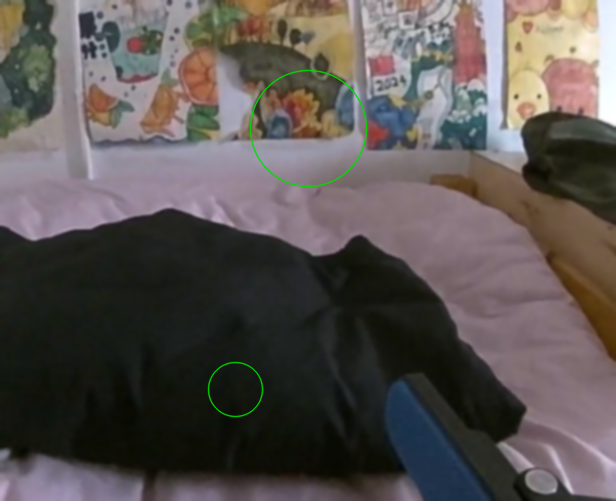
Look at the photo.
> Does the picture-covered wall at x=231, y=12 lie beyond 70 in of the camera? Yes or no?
no
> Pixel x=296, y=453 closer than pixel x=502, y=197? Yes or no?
yes
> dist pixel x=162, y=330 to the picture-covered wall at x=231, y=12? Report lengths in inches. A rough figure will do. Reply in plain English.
Going straight from pixel x=162, y=330 to the picture-covered wall at x=231, y=12 covers 29 in.
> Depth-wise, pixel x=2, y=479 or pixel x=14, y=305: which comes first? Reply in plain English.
Comparing pixel x=2, y=479 and pixel x=14, y=305, the smaller distance from the camera belongs to pixel x=2, y=479.
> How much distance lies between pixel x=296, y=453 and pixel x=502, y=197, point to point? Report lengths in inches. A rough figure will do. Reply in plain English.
From pixel x=296, y=453 to pixel x=502, y=197 it is 25 in.
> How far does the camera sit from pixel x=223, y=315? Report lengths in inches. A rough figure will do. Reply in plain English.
The range from the camera to pixel x=223, y=315 is 11 in.
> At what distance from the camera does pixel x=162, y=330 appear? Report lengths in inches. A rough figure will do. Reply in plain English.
The camera is separated from pixel x=162, y=330 by 11 in.
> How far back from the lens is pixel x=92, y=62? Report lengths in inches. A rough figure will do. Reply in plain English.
Measured from the camera, pixel x=92, y=62 is 32 in away.
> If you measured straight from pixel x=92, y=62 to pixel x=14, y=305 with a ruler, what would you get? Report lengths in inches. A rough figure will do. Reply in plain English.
The segment joining pixel x=92, y=62 and pixel x=14, y=305 has a length of 27 in.
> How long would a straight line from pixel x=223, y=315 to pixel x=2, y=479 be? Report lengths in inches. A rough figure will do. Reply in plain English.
A string stretched from pixel x=223, y=315 to pixel x=2, y=479 would measure 7 in.
